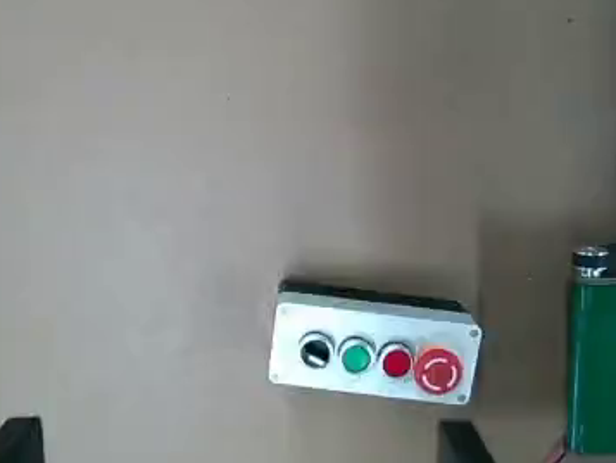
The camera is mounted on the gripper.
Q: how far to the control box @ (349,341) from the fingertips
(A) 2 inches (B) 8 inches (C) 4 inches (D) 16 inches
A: (D)
